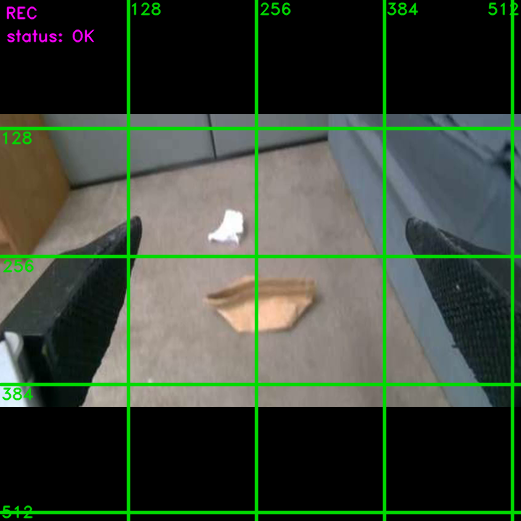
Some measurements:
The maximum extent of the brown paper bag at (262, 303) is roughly 21.6 centimeters.
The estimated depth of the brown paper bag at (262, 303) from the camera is 61.9 centimeters.
